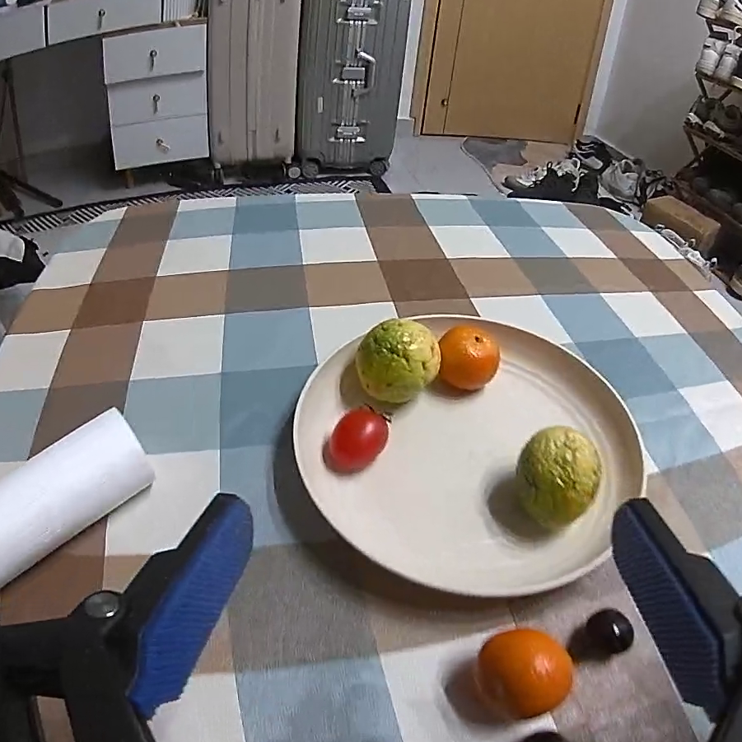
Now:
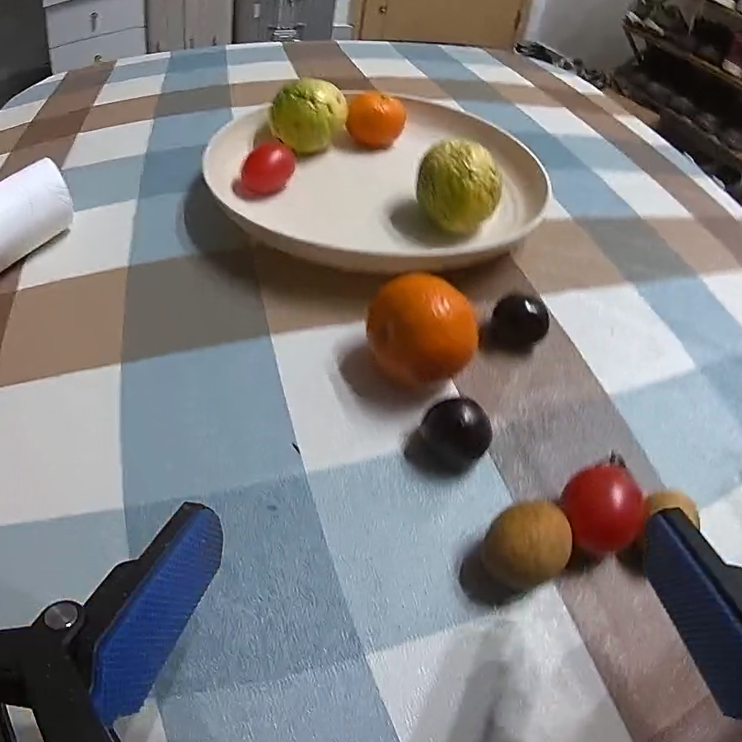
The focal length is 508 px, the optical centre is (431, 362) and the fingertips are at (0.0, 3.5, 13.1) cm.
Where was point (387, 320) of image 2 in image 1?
[495, 681]
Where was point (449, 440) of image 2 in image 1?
out of view
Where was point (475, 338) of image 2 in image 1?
[571, 686]
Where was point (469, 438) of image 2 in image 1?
out of view
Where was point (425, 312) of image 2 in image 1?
[528, 672]
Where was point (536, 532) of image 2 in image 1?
out of view
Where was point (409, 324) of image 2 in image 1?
[514, 686]
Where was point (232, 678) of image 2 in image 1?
out of view
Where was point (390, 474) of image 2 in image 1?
out of view
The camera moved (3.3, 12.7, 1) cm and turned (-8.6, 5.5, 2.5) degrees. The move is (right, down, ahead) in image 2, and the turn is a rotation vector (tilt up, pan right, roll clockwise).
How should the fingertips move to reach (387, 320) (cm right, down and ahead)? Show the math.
In image 1: (495, 681)
Lens distortion: too large to triangulate
Depth: about 20.5 cm
Right of the camera = (x - centre x) * depth / focal length = (387 - 431) * 20.5 / 508 = -1.8 cm
Down from the camera = (y - centre y) * depth / focal length = (320 - 362) * 20.5 / 508 = -1.7 cm
From the fingertips = (right, down, depth) - fingertips = (-1.8, -1.7, 20.5) - (0.0, 3.5, 13.1) = (-1.8, -5.2, 7.4) cm
Between the fingers? no
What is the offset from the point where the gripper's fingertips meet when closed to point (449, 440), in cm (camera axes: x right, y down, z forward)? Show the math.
In image 1: out of view, so can't triangulate
Depth: about 19.2 cm
Right of the camera = (x - centre x) * depth / focal length = (449 - 431) * 19.2 / 508 = 0.7 cm
Down from the camera = (y - centre y) * depth / focal length = (440 - 362) * 19.2 / 508 = 2.9 cm
From the fingertips = (right, down, depth) - fingertips = (0.7, 2.9, 19.2) - (0.0, 3.5, 13.1) = (0.7, -0.6, 6.1) cm
Between the fingers? no
